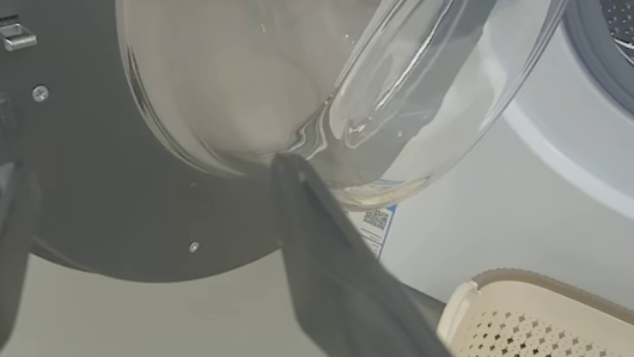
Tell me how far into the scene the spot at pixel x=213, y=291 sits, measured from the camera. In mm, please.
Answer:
690
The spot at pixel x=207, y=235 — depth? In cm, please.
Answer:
36.5
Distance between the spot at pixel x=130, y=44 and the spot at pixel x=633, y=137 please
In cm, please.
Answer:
47.8
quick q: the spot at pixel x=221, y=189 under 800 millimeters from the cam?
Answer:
Yes.
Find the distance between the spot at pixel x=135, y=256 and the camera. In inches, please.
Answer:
12.6
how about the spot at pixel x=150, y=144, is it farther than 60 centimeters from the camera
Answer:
No.
